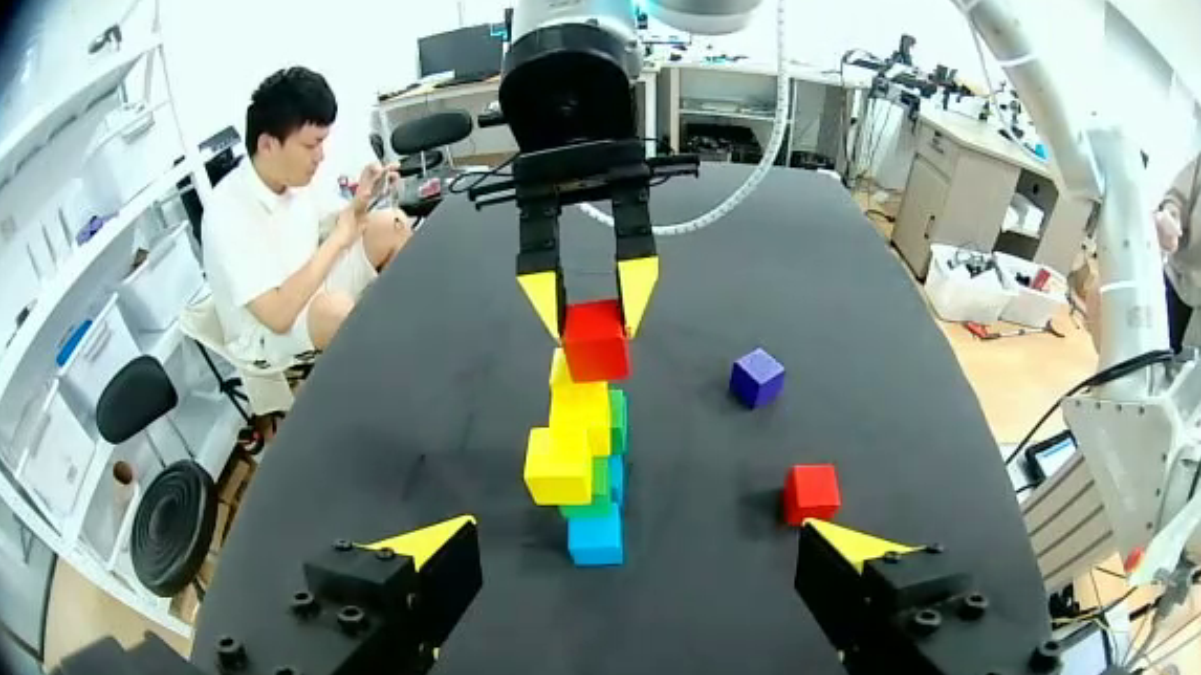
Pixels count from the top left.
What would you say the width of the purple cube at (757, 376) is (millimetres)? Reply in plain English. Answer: Around 42 mm across.
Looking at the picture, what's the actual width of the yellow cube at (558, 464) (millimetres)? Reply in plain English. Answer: Around 34 mm, I'd say.
